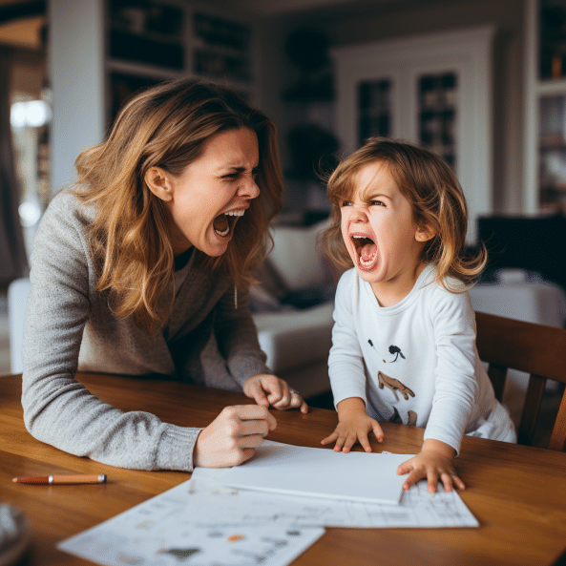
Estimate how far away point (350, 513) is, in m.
0.678
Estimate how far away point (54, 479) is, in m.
0.745
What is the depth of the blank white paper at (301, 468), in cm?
77.3
